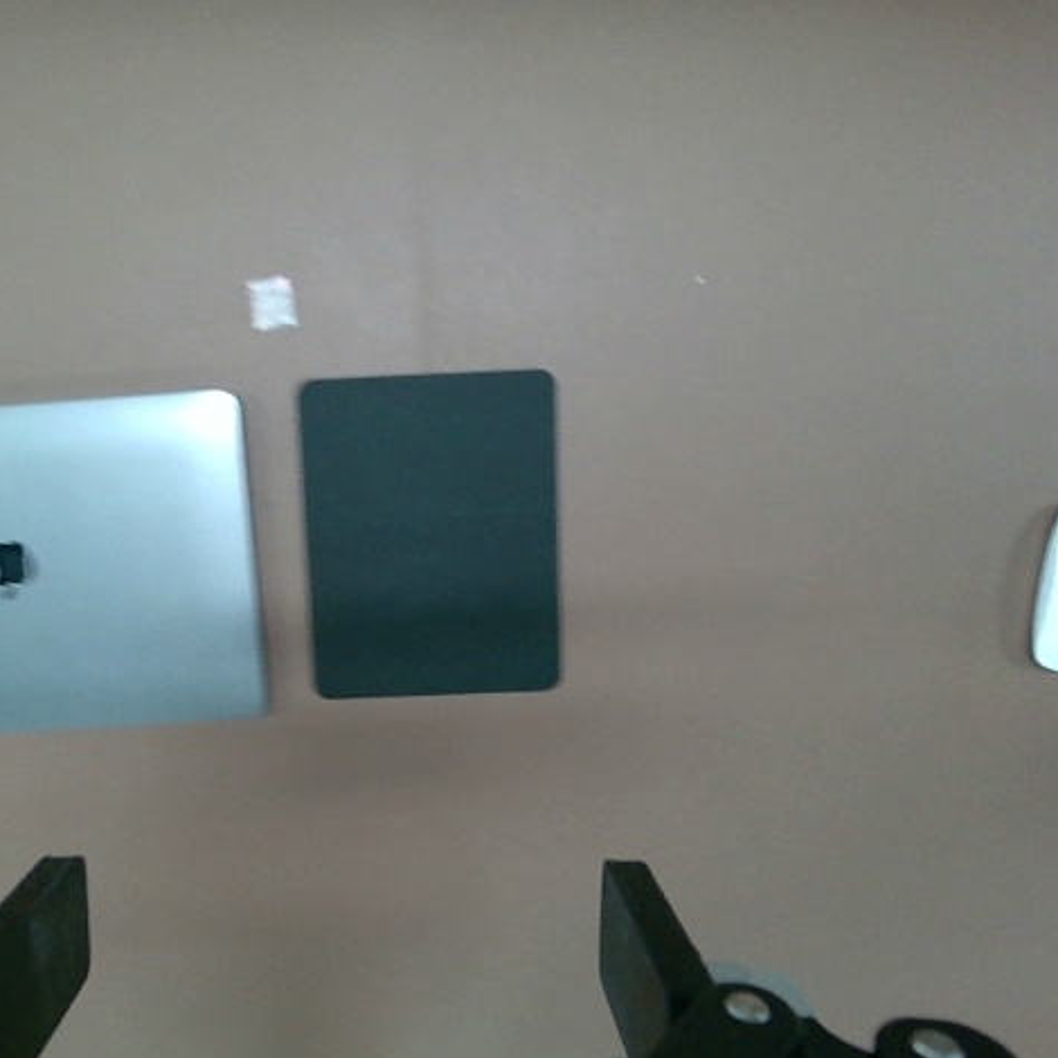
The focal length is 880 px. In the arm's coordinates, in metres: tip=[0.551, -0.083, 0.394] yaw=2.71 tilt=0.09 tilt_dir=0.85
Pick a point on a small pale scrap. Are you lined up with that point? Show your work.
Small pale scrap: at (271, 293)
Going straight down, the gripper lands at: (400, 539)
Error right in the image ~ -0.078 m
Error up in the image ~ 0.156 m
Image right, in the arm's axes = (cos(yaw), sin(yaw)) = (cos(2.71), sin(2.71)) = (-0.908, 0.418)
Image up, in the arm's axes = (-sin(yaw), cos(yaw)) = (-0.418, -0.908)
Move = error right * image right + error up * image up = -0.078 * (-0.908, 0.418) + 0.156 * (-0.418, -0.908) = (0.006, -0.174) m
Goal = tip + move = (0.551, -0.083) + (0.006, -0.174) = (0.557, -0.257) m
Length of the move = sqrt(0.006**2 + (-0.174)**2) = 0.174 m
Lined up (within 0.02 m)? 0.174 >= 0.02, so no
